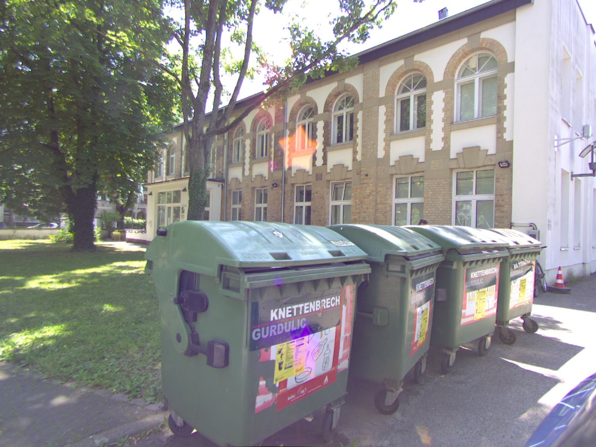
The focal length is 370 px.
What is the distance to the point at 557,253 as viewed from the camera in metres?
10.6

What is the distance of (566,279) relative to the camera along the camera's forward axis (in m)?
11.5

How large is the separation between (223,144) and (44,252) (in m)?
10.4

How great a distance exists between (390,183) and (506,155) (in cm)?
366

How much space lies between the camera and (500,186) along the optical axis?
35.7 ft

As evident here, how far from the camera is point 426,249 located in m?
3.20

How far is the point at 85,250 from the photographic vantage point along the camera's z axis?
14.9 m

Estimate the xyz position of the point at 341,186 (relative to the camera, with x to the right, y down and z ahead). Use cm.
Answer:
(181, -151, 1590)

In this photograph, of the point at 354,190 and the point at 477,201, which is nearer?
the point at 477,201

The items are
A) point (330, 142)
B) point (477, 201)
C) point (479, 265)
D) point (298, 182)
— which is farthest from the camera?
point (298, 182)

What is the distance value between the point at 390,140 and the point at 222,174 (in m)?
10.5

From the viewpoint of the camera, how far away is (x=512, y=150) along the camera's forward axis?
1070 centimetres

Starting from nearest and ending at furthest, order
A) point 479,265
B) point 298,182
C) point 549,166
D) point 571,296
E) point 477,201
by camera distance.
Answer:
point 479,265 < point 571,296 < point 549,166 < point 477,201 < point 298,182

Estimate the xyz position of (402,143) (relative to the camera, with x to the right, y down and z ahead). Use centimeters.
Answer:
(361, -266, 1308)

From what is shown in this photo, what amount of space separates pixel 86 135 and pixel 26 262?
5.29m

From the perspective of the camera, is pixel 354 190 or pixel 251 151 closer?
pixel 354 190

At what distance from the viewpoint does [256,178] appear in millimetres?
18422

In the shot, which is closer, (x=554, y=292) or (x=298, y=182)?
(x=554, y=292)

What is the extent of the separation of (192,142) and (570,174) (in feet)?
38.7

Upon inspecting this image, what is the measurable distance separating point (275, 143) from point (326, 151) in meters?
3.12

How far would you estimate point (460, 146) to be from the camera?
11.7 m

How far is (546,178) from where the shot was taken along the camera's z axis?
10035 mm

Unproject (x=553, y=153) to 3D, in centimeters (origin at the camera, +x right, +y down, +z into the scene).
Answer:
(671, -179, 1021)
